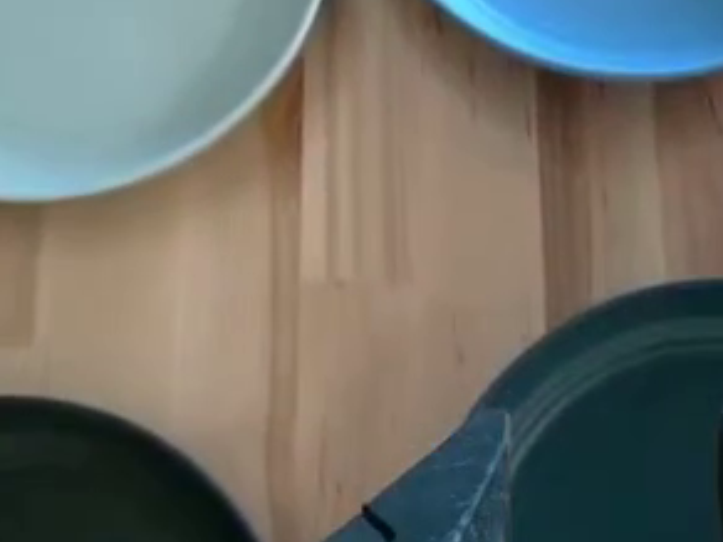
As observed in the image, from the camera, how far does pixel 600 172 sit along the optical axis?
0.289m

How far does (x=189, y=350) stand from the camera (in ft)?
0.990

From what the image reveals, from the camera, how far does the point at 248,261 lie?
1.004ft

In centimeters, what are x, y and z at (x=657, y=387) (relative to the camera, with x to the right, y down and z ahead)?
(9.8, 3.9, 25.4)

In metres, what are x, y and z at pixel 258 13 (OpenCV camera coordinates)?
(-0.036, -0.096, 0.320)

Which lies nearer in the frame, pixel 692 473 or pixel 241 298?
pixel 692 473

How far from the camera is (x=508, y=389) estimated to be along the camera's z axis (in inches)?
9.84

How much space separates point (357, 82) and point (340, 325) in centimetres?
9.3

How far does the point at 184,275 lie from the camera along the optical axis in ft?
1.013

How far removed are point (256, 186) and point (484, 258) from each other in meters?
0.088

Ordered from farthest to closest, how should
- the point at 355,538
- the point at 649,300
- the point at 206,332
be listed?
1. the point at 206,332
2. the point at 649,300
3. the point at 355,538

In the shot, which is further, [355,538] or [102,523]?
[102,523]

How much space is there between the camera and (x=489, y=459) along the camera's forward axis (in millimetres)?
85

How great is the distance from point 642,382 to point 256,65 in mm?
178

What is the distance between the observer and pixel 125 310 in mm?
309

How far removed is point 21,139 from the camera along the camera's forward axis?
32.7 cm

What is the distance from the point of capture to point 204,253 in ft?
1.015

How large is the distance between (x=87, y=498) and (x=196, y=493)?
1.61 inches

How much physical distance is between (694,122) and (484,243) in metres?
0.093

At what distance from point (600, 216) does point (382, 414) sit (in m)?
0.106

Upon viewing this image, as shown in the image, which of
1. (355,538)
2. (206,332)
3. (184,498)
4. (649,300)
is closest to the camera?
(355,538)

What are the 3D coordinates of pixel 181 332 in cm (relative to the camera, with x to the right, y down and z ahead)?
(-6.1, 2.2, 30.4)

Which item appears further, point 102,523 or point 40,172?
point 40,172
